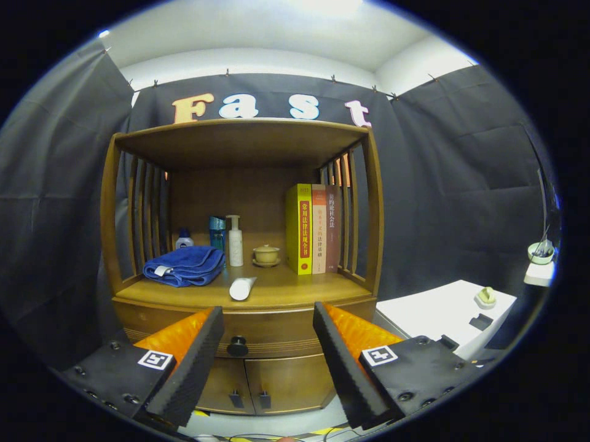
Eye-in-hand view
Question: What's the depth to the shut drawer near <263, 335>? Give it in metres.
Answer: It's 0.331 metres away.

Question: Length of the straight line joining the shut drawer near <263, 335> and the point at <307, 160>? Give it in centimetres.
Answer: Best guess: 60.6 centimetres.

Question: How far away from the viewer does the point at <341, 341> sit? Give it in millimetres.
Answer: It's about 87 millimetres away.

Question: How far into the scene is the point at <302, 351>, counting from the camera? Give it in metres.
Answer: Roughly 0.342 metres.

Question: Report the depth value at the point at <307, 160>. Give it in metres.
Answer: I'd estimate 0.653 metres.

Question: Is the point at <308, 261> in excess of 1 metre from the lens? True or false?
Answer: False

